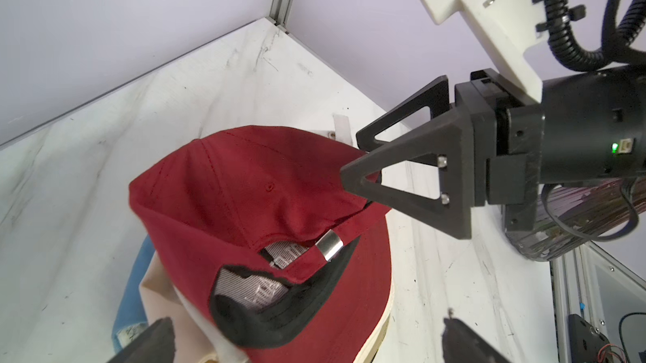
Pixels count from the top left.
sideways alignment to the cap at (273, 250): 3.4 centimeters to the left
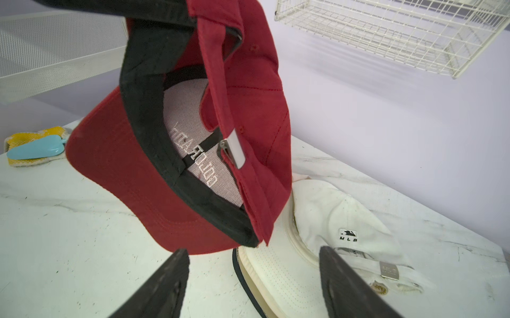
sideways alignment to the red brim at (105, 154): 11.8 centimeters to the left
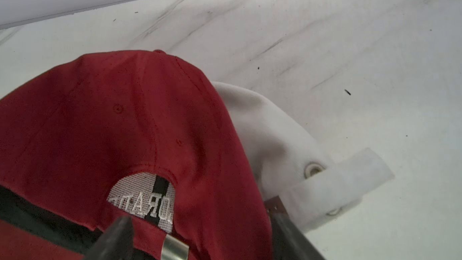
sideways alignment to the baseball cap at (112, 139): 7.1 centimeters to the left
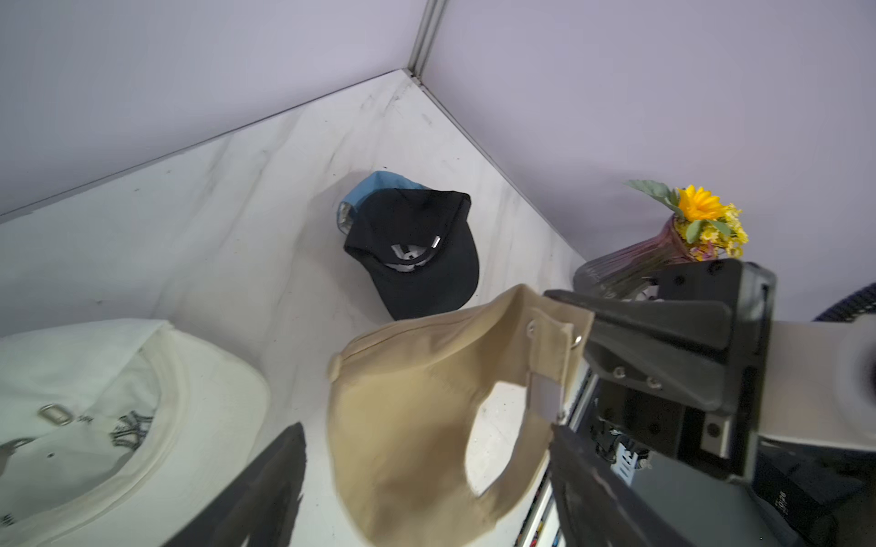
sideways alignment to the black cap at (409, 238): 3.8 centimeters to the left
